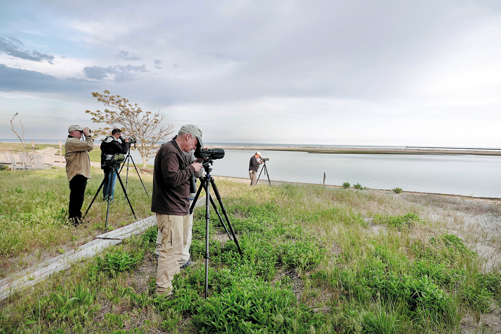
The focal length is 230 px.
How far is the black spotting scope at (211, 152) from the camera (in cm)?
291.8
